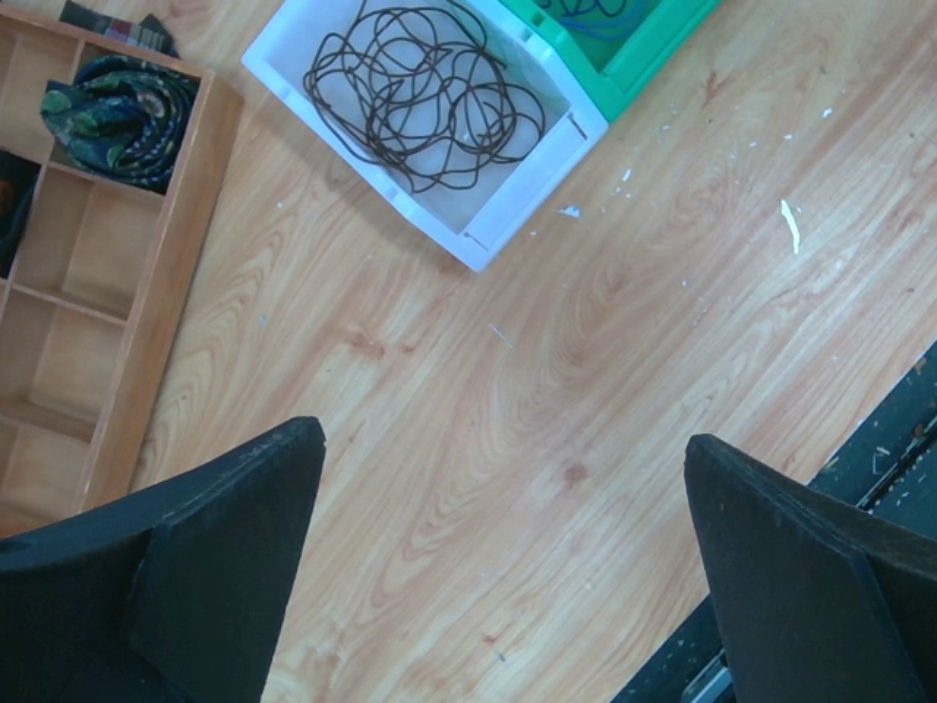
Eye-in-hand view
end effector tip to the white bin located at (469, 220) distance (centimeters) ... 29
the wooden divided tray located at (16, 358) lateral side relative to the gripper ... left
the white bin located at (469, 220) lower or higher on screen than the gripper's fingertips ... higher
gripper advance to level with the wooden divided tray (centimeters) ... 19
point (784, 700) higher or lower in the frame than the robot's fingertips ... lower
